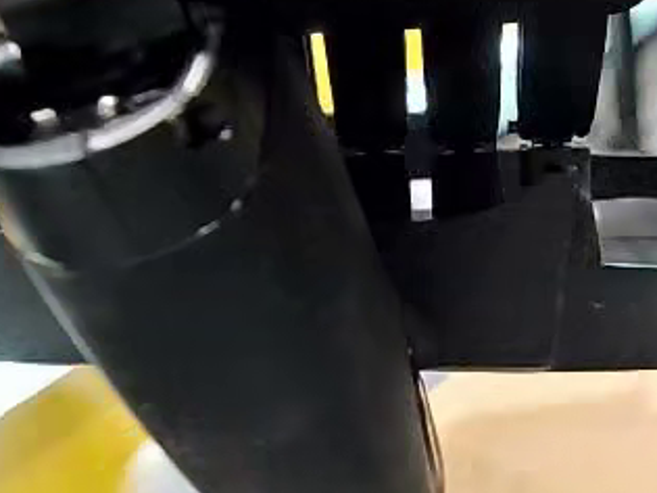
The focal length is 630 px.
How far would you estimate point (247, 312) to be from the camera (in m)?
0.065

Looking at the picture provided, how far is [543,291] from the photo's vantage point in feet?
0.315

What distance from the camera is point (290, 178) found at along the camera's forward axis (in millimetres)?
62

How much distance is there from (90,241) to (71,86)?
14 mm

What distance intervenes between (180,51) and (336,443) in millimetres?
47

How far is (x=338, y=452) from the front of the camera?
7.6cm

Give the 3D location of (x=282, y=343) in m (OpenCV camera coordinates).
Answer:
(-0.005, 0.010, 0.067)

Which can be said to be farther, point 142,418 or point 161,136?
point 142,418

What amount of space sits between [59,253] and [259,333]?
0.020m

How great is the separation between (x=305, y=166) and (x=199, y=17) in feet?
0.054

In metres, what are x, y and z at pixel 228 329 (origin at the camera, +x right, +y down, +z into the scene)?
(-0.010, 0.008, 0.065)

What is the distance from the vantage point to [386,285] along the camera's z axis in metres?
0.078

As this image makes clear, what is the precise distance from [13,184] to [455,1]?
45 mm

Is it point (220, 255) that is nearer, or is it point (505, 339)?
point (220, 255)

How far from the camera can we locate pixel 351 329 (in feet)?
0.233

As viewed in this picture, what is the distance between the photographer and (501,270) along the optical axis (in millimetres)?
96

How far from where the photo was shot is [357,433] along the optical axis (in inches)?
3.01

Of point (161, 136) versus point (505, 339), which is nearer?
point (161, 136)

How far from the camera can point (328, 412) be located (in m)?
0.073

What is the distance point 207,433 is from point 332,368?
1.6 cm

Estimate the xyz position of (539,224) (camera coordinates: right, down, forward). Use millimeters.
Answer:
(32, -4, 93)
